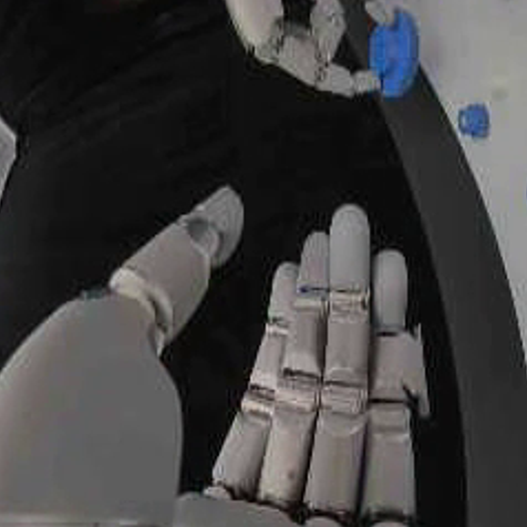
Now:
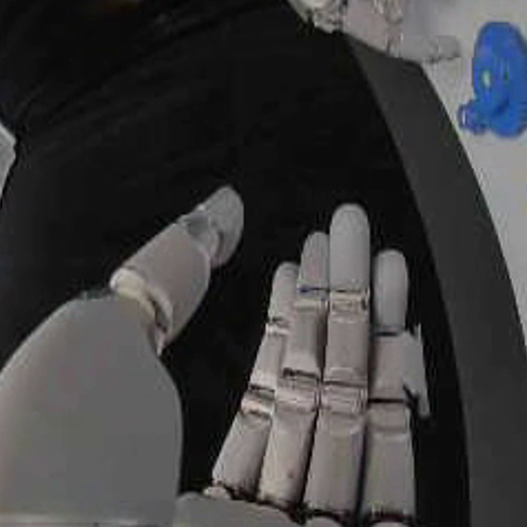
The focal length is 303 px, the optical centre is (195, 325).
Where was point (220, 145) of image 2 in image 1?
[220, 144]
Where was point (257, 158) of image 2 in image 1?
[258, 158]
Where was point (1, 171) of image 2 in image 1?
[2, 169]
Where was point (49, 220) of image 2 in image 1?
[50, 219]
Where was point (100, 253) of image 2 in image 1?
[101, 252]
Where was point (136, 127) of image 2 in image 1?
[136, 126]
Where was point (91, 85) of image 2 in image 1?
[92, 84]
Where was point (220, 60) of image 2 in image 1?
[221, 60]
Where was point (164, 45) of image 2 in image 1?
[165, 45]
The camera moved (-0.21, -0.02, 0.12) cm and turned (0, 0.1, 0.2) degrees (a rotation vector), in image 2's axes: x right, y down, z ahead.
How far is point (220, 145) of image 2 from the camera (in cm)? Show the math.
Match in image 1: (220, 144)
Lens distortion: too large to triangulate
Depth by eye ≈ 87.6 cm
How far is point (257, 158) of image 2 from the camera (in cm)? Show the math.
Match in image 1: (258, 158)
Lens distortion: too large to triangulate
Depth by eye ≈ 80.4 cm
